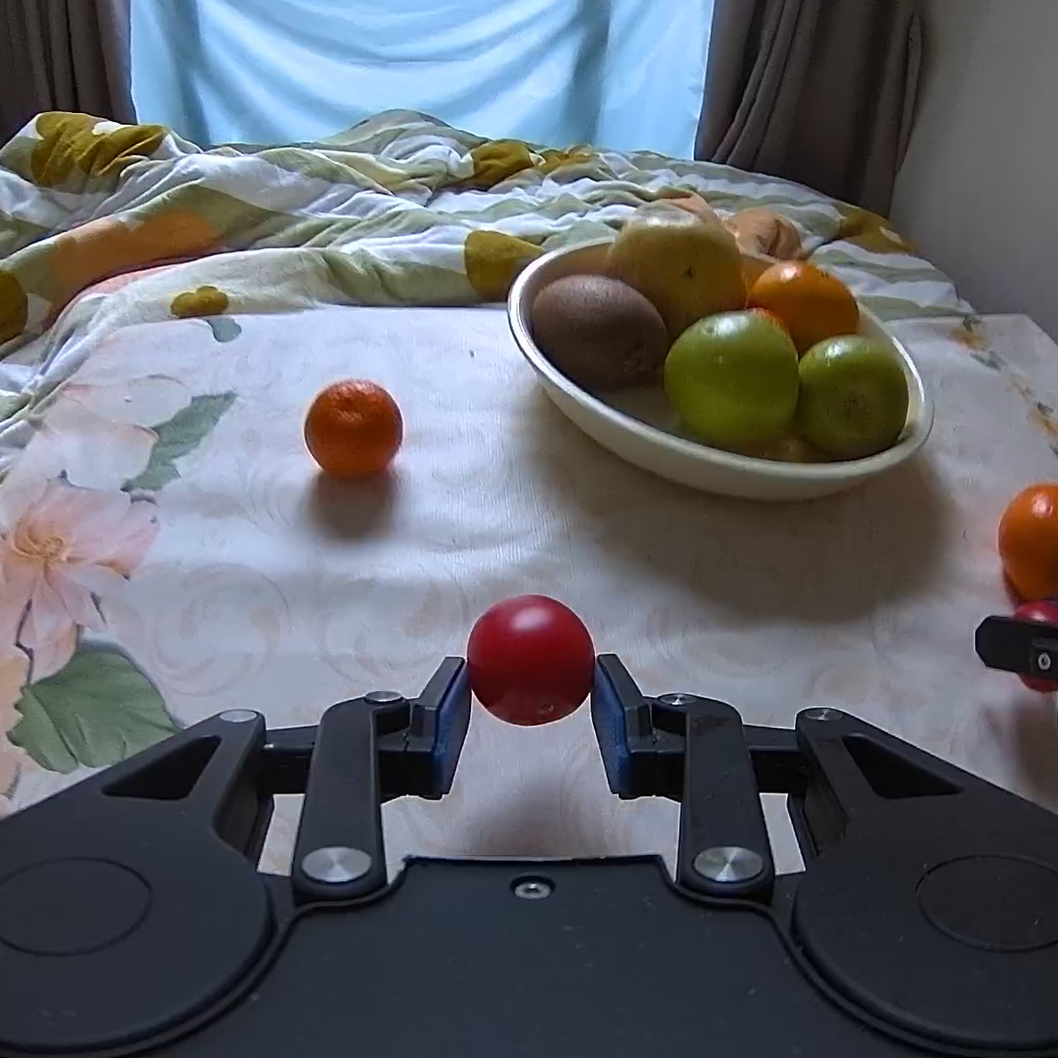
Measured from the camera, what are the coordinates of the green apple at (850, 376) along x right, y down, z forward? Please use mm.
[126, -58, 238]
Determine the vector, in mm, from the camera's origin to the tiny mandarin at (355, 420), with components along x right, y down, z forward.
[-63, -36, 229]
